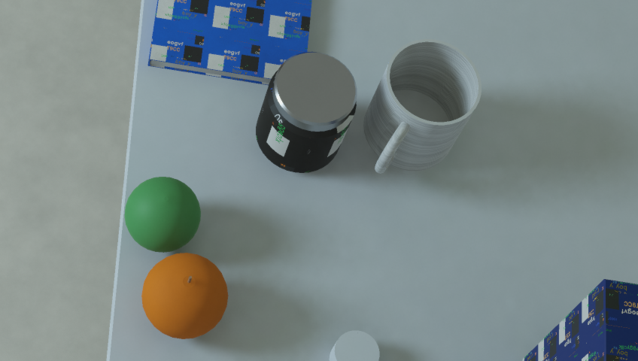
camera range to the ball located at (162, 214) - 121 centimeters.
greater camera distance (the jar located at (306, 112), the point at (77, 2)) - The point at (77, 2).
depth of the point at (447, 107) - 137 centimeters.
distance to the point at (5, 144) minus distance to the point at (341, 75) - 82 centimeters.
distance camera to the point at (480, 222) - 133 centimeters.
the point at (169, 249) depth value - 123 centimeters.
